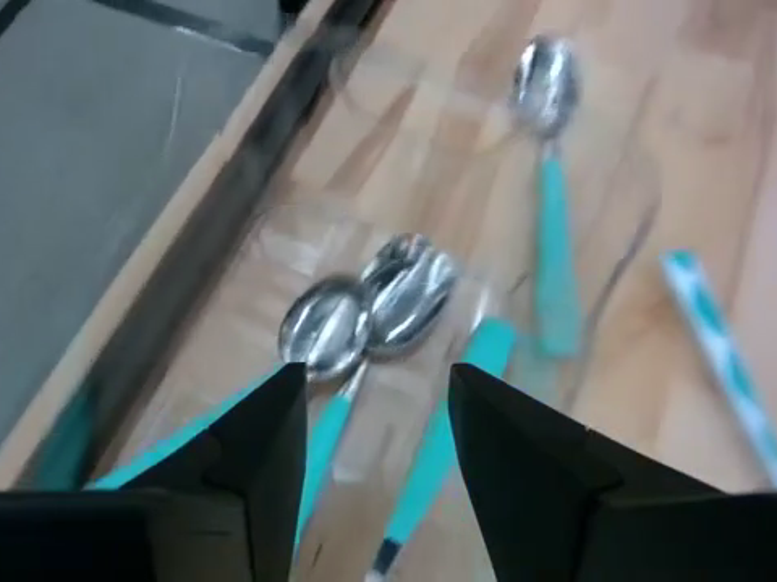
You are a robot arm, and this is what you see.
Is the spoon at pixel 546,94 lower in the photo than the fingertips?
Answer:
No.
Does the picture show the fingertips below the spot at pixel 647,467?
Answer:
No.
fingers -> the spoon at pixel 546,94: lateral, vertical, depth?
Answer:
Move 110 millimetres right, 62 millimetres up and 217 millimetres forward.
